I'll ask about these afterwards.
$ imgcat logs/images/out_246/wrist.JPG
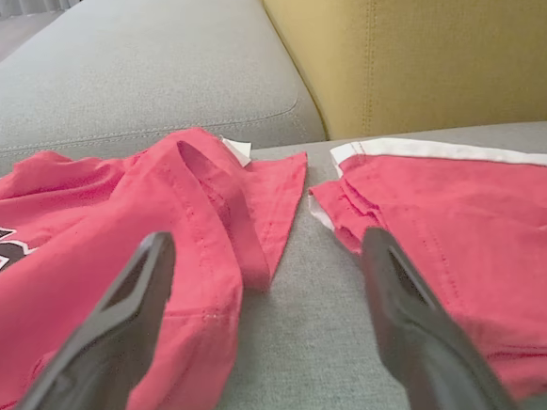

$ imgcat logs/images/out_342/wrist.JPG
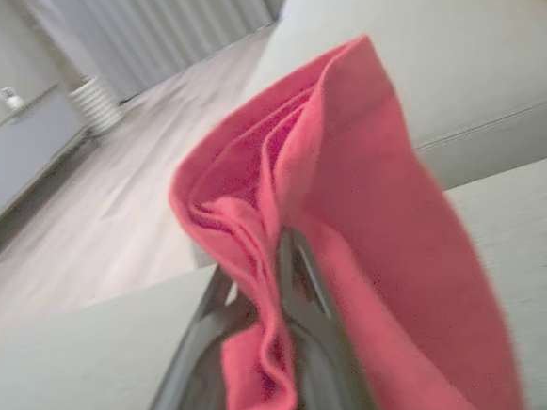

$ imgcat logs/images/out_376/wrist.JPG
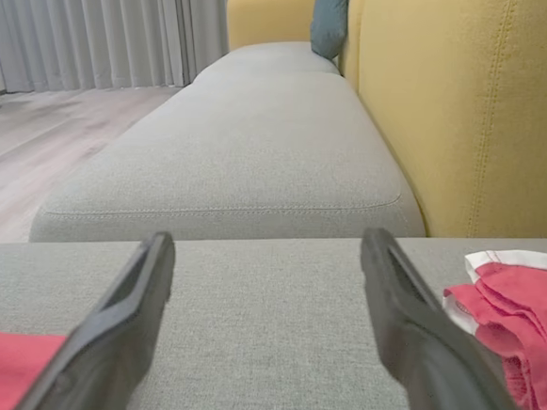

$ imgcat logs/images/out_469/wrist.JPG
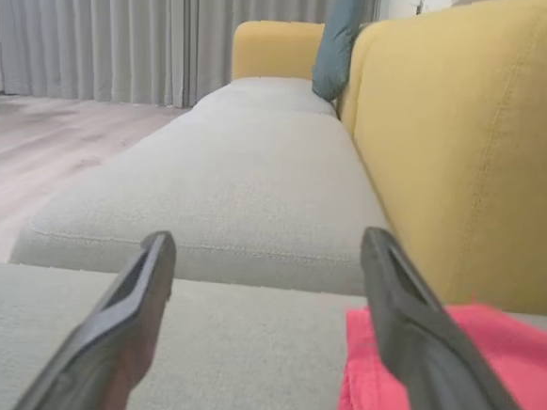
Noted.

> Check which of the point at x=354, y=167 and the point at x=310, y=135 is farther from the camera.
point at x=310, y=135
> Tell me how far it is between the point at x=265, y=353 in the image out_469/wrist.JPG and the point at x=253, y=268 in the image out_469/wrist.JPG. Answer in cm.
26.7
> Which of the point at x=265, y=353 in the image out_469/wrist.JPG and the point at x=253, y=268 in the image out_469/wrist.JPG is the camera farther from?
point at x=253, y=268 in the image out_469/wrist.JPG
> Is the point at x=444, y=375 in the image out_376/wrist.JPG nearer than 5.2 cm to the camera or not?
no
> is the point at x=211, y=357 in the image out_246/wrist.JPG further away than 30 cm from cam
no
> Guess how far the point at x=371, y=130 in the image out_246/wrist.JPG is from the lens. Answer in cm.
54.7
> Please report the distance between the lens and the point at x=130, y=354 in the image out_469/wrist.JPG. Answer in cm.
8.4
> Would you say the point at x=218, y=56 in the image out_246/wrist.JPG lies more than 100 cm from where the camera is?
no
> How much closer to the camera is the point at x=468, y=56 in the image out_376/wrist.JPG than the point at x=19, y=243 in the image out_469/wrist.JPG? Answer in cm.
12.3
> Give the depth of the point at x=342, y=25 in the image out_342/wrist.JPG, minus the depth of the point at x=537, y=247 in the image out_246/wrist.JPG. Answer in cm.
70.1
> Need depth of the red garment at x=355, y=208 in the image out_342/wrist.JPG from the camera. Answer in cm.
13.6
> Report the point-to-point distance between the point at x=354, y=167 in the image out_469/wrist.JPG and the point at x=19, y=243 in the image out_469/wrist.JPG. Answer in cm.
63.9
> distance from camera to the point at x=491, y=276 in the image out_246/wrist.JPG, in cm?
18.9
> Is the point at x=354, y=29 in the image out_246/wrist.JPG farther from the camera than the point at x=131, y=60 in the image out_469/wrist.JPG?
no
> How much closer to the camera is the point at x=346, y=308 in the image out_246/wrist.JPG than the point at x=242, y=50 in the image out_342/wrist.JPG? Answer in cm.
298.4
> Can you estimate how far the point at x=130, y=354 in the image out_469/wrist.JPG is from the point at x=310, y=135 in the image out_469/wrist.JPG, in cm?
112.4
